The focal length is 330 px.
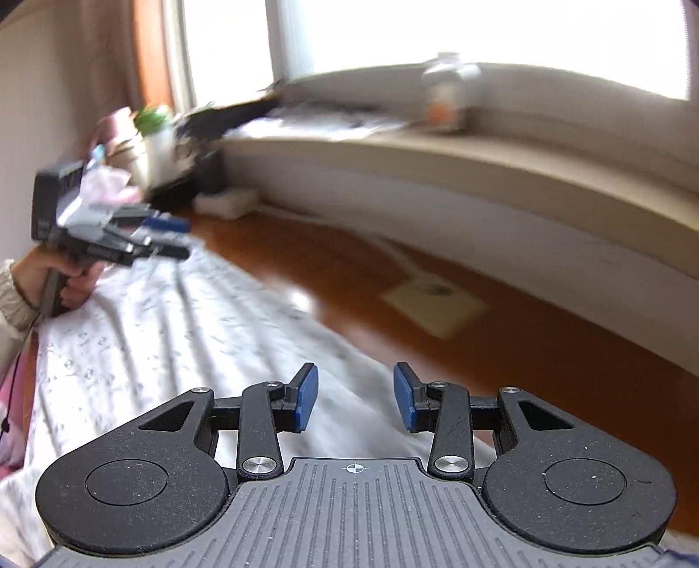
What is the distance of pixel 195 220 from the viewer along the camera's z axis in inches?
18.60

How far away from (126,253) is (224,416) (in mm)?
248

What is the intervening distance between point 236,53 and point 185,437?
2.945ft

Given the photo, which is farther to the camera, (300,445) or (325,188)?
(325,188)

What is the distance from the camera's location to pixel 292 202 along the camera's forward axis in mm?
439

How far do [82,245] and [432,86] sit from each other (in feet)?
1.189

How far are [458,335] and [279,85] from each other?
50.9 cm

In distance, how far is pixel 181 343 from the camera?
0.696 ft

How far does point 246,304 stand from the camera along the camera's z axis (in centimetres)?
26.3

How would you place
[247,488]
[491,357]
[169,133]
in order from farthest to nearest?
[169,133] > [491,357] > [247,488]

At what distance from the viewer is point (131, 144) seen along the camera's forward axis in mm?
607

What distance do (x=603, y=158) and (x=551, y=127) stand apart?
59 millimetres

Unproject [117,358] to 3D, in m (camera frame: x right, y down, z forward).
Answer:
(-0.189, 0.051, 0.204)

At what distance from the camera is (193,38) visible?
2.437 feet

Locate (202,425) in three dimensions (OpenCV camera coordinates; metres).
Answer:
(-0.039, 0.033, 0.071)

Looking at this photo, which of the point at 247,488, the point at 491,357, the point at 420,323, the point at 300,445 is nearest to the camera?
the point at 247,488

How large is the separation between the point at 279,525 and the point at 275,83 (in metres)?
0.621

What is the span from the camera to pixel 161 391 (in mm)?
176

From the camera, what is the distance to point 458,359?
209 millimetres

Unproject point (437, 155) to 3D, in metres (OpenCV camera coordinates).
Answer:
(0.056, -0.098, 0.214)

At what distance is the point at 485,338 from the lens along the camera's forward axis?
0.721 ft

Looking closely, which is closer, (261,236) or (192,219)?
(261,236)

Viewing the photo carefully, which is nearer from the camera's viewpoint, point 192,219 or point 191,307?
point 191,307
